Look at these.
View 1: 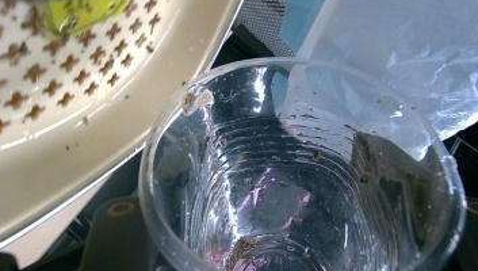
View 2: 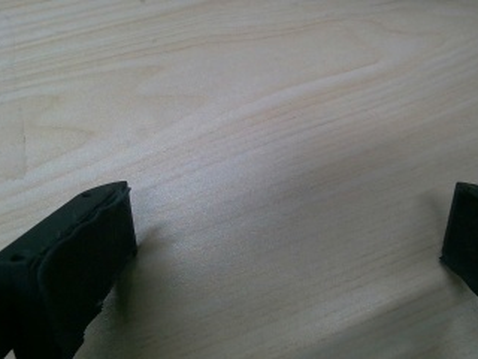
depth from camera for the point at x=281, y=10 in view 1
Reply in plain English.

The camera sees the point at x=281, y=10 in view 1 at a depth of 22.2 cm.

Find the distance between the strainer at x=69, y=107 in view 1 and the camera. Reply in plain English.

The strainer at x=69, y=107 in view 1 has a depth from the camera of 12.7 cm.

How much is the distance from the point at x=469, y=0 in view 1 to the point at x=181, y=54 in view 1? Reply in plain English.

Between the point at x=469, y=0 in view 1 and the point at x=181, y=54 in view 1, the distance is 15.4 cm.

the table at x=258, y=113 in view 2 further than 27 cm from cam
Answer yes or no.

no

